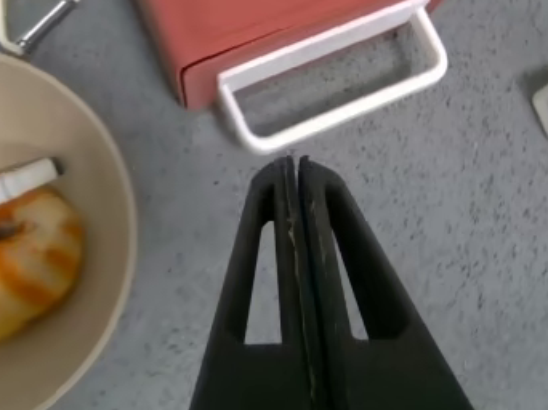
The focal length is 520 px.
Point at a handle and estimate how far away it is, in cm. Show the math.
Pixel: (313, 48)
Edges: (230, 118), (438, 37)
Apparent size = √((438 - 230)² + (118 - 37)²) = 223 px
Real size ≈ 14.8 cm
Distance from the camera = focal length · real size / apparent size = 520 · 14.8 / 223 = 34.5 cm
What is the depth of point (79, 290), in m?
0.31
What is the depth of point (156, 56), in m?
0.37
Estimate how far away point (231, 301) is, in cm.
9.0
